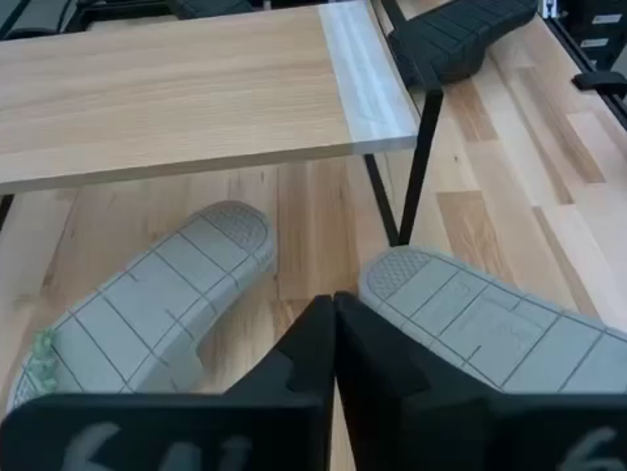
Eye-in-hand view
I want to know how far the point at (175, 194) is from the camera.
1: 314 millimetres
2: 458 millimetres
2
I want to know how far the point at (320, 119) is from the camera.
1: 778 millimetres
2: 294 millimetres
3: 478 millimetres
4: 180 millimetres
2
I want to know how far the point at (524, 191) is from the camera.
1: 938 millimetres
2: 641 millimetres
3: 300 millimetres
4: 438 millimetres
4
